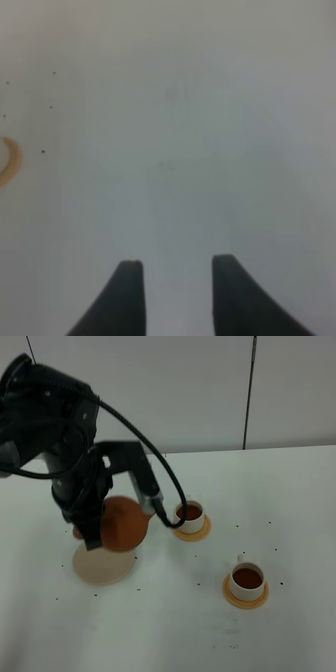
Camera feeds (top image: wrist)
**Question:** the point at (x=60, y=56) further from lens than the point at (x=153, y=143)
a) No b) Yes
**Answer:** b

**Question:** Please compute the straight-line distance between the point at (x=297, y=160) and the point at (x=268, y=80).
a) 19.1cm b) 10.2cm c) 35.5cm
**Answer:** b

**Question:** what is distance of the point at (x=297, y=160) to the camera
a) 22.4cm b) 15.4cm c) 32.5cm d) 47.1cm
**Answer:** c

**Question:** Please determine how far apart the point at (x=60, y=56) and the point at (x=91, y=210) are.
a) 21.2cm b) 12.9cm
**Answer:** a

